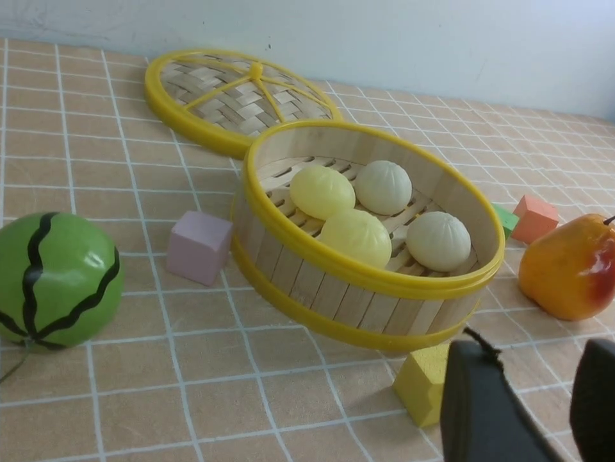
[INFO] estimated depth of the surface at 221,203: 0.50 m
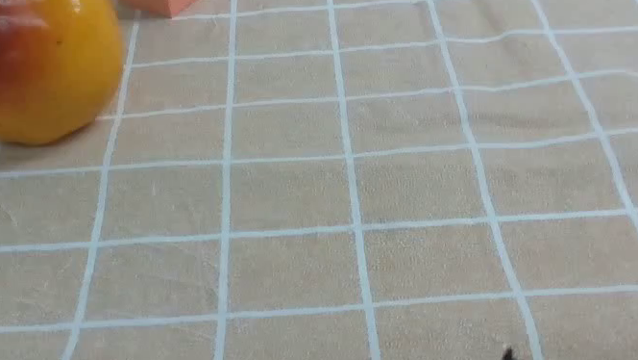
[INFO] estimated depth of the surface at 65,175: 0.36 m
